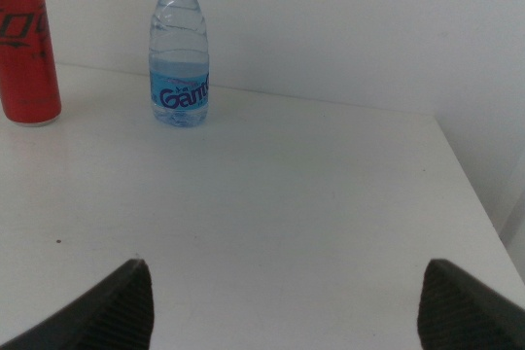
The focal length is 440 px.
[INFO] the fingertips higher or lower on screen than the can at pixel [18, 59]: lower
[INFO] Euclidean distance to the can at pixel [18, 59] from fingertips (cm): 41.8
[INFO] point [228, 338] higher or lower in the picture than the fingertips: lower
